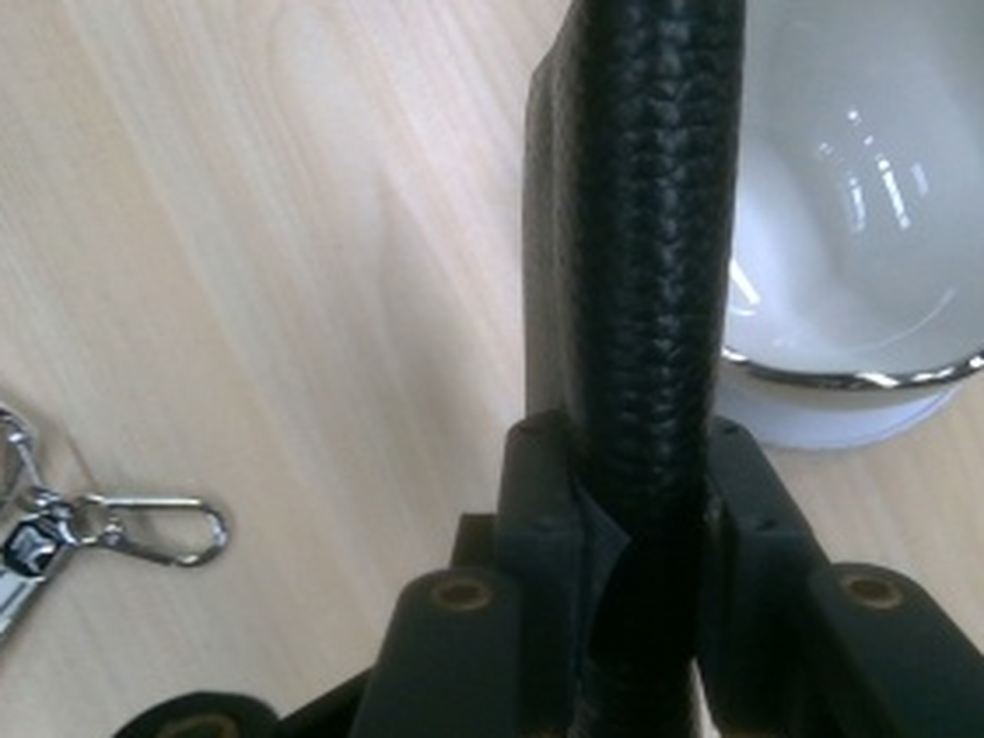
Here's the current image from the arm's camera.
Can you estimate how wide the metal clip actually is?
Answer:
1.9 cm
